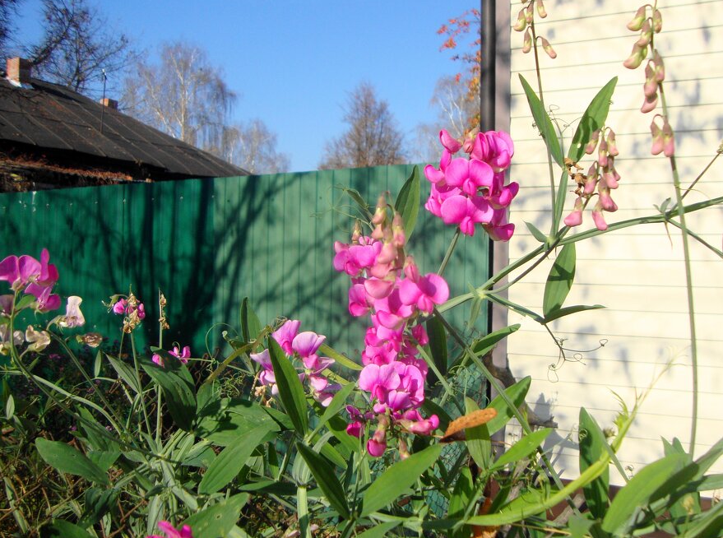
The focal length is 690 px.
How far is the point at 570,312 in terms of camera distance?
0.79 meters

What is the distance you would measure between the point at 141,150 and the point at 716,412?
426 inches

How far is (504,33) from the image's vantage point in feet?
11.4

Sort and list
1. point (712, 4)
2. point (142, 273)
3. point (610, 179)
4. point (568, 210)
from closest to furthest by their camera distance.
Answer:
point (610, 179) → point (712, 4) → point (568, 210) → point (142, 273)

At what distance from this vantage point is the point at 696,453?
3178 mm

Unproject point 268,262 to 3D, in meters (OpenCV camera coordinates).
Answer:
(-0.65, -0.04, 4.84)

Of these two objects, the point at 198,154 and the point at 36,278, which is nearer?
the point at 36,278

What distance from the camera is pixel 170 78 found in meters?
41.7

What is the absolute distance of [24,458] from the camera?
1.15m

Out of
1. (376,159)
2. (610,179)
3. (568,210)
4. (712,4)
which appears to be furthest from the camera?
(376,159)

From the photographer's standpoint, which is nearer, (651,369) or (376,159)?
(651,369)

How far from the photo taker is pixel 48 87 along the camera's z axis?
1343cm

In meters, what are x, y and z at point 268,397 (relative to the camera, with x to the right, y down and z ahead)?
(-0.15, 0.21, 1.12)

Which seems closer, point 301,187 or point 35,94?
point 301,187

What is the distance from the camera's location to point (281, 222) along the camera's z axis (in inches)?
188

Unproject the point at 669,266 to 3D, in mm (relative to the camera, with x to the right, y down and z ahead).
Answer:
(1433, -10, 3156)

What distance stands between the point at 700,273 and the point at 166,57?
43174 millimetres

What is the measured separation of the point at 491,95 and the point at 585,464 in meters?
3.06

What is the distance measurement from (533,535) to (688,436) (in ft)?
8.91

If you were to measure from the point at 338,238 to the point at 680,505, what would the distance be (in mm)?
3828

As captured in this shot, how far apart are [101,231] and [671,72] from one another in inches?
181

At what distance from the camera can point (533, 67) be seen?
346 cm

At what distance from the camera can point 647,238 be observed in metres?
3.18
